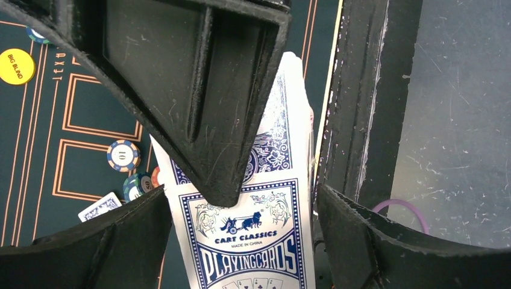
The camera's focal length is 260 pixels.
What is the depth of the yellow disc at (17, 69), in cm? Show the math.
Physical size ≈ 4.9 cm
Edges: (17, 48), (17, 85)
Size in pixels = 85 − 48 = 37 px
Distance from the camera = focal length × physical size ÷ size in pixels = 260 × 4.9 ÷ 37 = 34.4 cm
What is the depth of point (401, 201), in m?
0.365
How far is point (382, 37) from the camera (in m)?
0.370
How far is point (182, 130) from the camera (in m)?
0.095
